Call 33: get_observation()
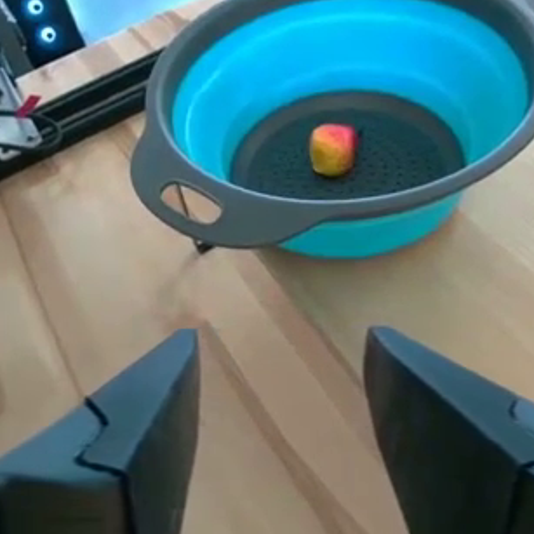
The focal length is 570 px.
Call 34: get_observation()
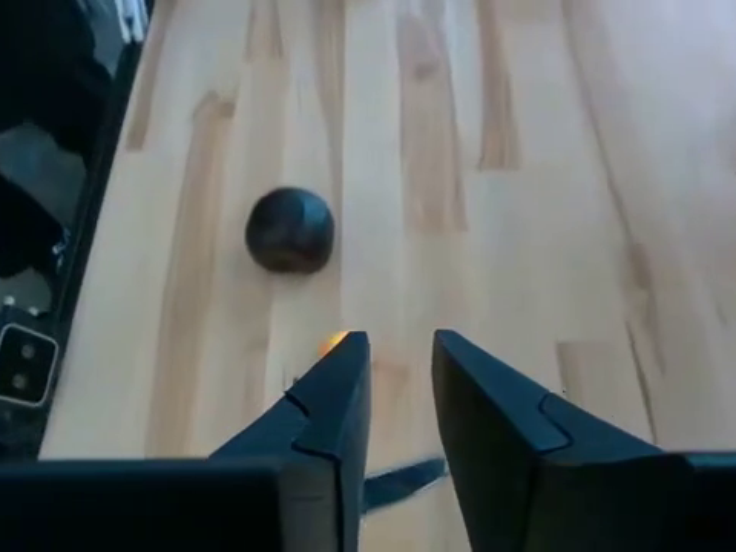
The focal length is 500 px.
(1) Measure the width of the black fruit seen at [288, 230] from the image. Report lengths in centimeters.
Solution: 5.3 centimetres
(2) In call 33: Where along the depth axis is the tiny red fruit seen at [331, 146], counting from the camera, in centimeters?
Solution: 32.5 centimetres
